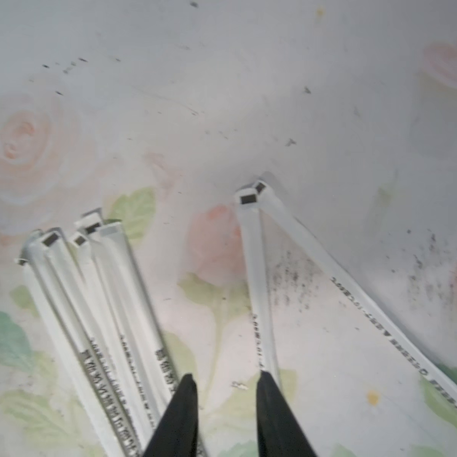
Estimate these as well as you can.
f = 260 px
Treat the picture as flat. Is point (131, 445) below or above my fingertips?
below
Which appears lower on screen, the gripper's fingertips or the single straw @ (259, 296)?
the gripper's fingertips
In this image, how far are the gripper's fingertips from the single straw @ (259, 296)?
2.8in
